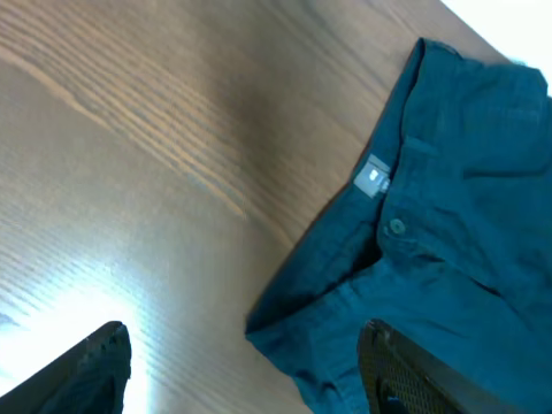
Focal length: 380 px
Input: Tell me: does a rightward step of the gripper take it away from the navy fabric at (484, 280)? Reply YES or NO.
Output: NO
Input: So, are my fingers currently left of the button at (397, 224)? Reply YES or NO.
Output: YES
Input: If the gripper moves 100 millimeters straight forward, do its fingertips undershoot the position level with the button at (397, 224)? Reply YES or NO.
Output: YES
